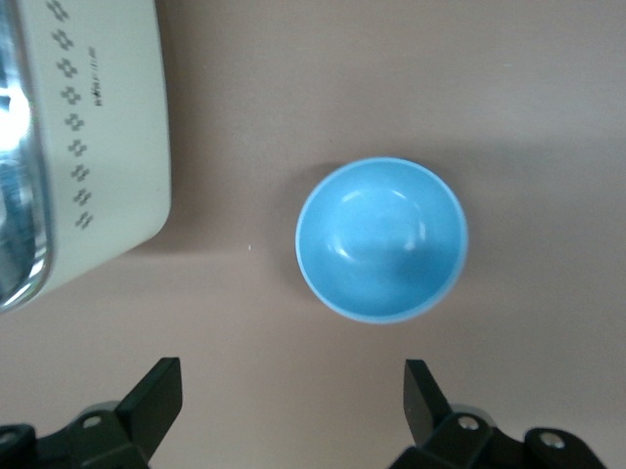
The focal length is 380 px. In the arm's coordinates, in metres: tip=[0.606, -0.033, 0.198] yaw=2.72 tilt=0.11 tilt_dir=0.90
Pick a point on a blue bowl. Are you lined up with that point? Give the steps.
Blue bowl: pixel (381, 232)
Spot straight below the gripper: (308, 280)
Error right in the picture ≈ 0.064 m
Error up in the picture ≈ 0.032 m
Picture right, in the arm's axes = (cos(yaw), sin(yaw)) = (cos(2.72), sin(2.72)) = (-0.912, 0.409)
Picture up, in the arm's axes = (-sin(yaw), cos(yaw)) = (-0.409, -0.912)
Move = error right · picture right + error up · picture up = 0.064 · (-0.912, 0.409) + 0.032 · (-0.409, -0.912) = (-0.071, -0.003) m
New position = tip + move = (0.606, -0.033) + (-0.071, -0.003) = (0.535, -0.036) m
Length of the move = √((-0.071)² + (-0.003)²) = 0.071 m
Lined up (within 0.02 m)? 0.071 ≥ 0.02, so no
